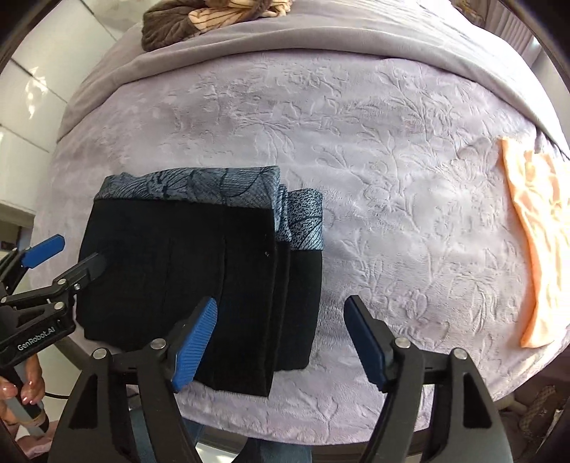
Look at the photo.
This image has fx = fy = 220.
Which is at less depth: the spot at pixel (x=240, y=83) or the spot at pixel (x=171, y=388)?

the spot at pixel (x=171, y=388)

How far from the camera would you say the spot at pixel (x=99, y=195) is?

186 mm

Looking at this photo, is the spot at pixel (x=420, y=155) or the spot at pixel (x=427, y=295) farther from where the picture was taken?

the spot at pixel (x=420, y=155)

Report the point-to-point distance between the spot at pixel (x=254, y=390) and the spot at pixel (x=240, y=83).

366 mm

